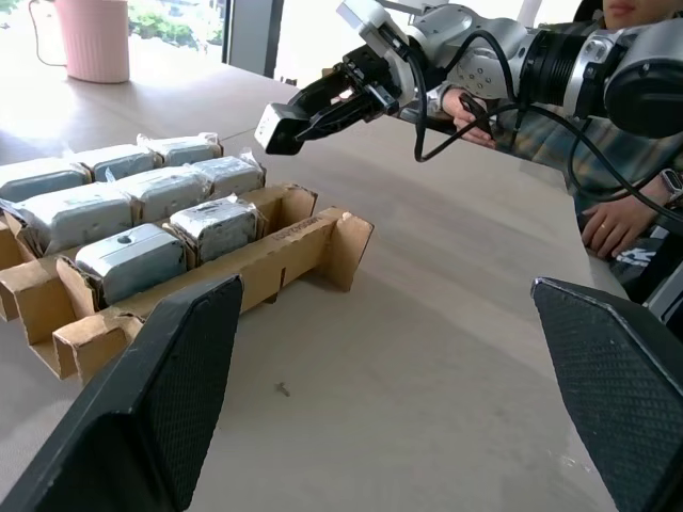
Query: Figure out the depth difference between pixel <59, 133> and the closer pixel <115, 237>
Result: 17.8 cm
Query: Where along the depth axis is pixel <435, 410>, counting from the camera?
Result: 20.7 cm
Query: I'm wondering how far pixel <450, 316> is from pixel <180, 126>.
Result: 35.3 cm
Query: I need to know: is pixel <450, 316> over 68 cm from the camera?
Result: no
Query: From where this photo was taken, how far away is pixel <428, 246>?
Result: 35.0 cm
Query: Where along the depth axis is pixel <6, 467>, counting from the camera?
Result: 14.1 cm
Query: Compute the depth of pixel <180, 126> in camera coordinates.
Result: 45.2 cm
